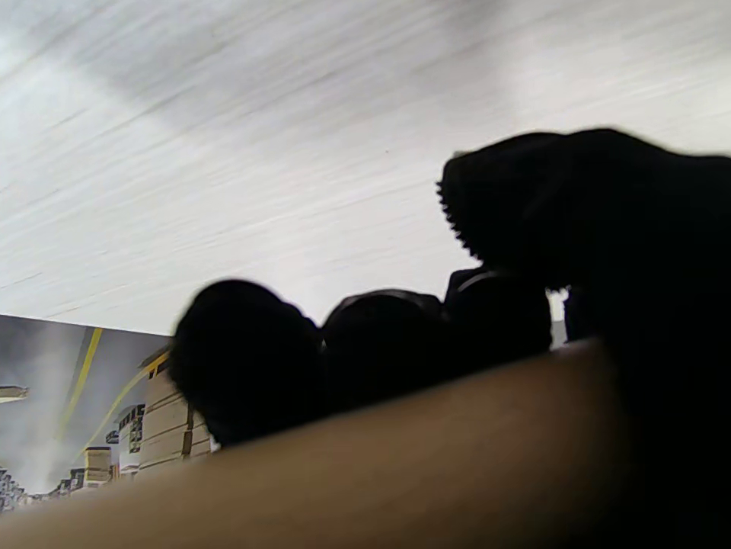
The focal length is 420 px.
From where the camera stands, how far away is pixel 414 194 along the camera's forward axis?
0.21 meters

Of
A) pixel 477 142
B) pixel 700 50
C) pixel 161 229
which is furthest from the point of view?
pixel 161 229

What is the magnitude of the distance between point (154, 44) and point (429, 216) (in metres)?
0.15

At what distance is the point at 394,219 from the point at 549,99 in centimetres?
11.0

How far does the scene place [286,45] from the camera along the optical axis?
0.12 meters

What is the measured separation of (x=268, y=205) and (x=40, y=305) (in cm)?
25.4

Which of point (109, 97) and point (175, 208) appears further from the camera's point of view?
point (175, 208)

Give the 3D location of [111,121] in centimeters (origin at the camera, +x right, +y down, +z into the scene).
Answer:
(-8.5, -5.2, 15.0)

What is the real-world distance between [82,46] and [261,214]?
109mm

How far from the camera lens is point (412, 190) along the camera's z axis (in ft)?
0.68

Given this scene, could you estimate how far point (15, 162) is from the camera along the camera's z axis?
0.17 metres

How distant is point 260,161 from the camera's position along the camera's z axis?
17.6 cm

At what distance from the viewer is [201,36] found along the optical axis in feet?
0.39

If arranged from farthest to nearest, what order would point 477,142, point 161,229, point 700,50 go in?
point 161,229, point 477,142, point 700,50

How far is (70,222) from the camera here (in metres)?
0.22

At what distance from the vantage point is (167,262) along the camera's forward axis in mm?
279

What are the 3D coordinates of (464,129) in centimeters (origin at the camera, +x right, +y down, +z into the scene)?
(4.0, -5.7, 16.1)

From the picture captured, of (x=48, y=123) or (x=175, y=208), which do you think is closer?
(x=48, y=123)

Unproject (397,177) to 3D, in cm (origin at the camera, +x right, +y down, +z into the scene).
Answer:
(1.6, -4.5, 19.3)

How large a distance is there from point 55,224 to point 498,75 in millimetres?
218

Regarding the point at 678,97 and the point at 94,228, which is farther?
the point at 94,228

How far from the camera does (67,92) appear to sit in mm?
136
